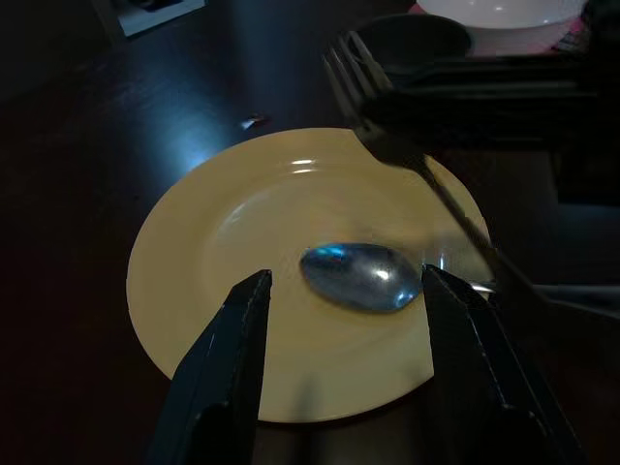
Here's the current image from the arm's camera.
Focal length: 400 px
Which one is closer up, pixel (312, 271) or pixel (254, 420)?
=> pixel (254, 420)
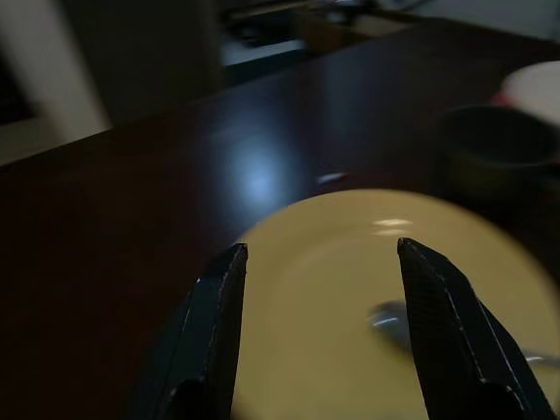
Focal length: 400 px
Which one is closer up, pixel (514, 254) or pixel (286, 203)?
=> pixel (514, 254)
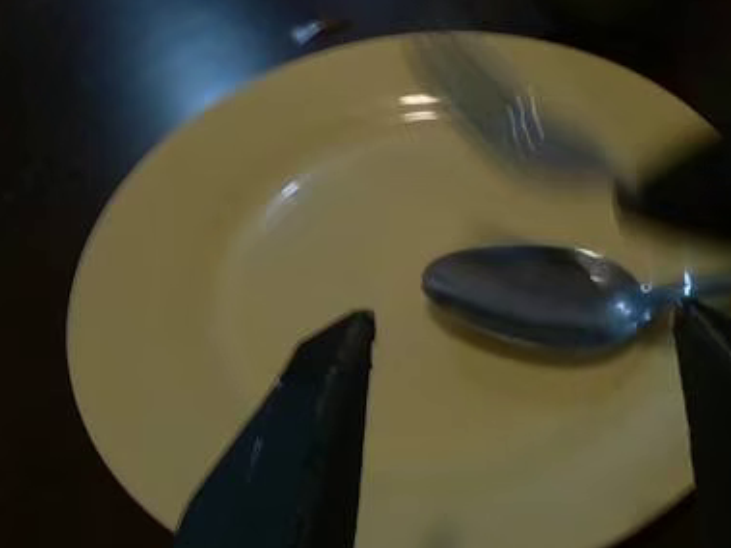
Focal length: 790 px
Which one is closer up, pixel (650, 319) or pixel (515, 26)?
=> pixel (650, 319)
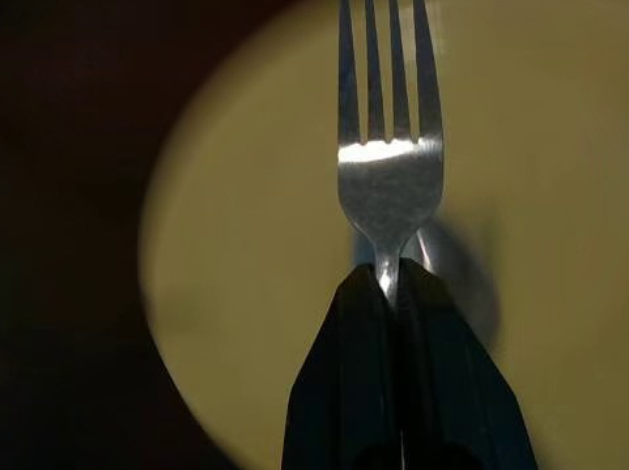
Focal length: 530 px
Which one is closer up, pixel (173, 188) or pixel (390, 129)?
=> pixel (390, 129)
